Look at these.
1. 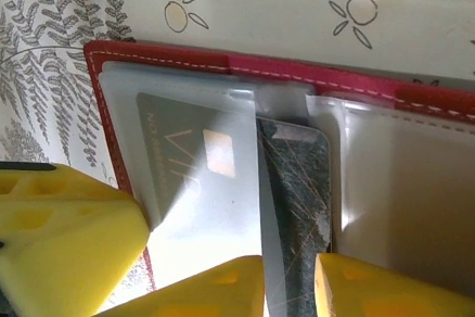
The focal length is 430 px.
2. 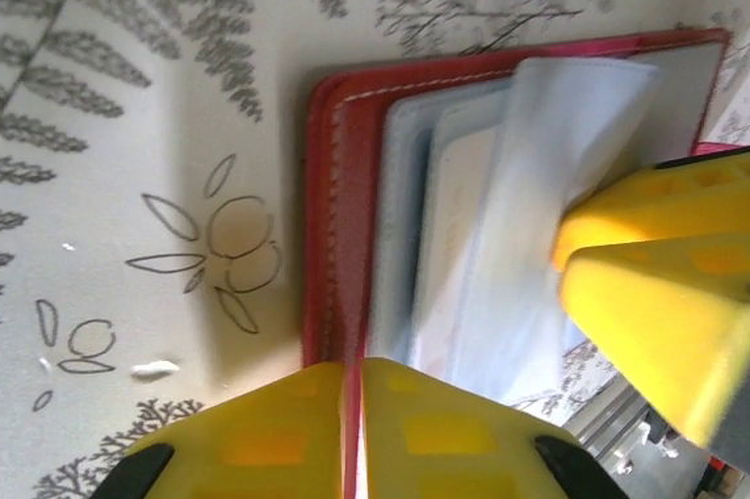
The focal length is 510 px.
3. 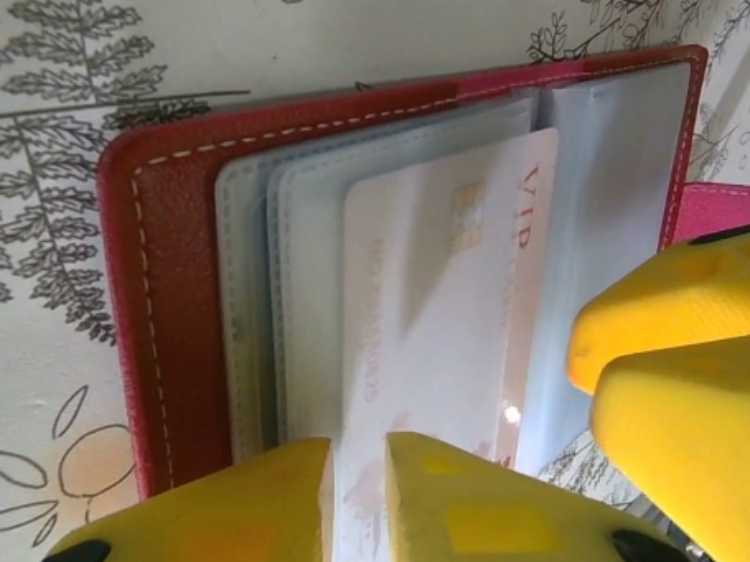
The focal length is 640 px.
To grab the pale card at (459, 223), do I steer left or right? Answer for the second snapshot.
right

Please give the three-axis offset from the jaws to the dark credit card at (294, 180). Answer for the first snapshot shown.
right: 0.0 cm; up: 2.0 cm; forward: 0.7 cm

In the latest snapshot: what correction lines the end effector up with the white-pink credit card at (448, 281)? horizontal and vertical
right: 1.5 cm; up: 1.6 cm

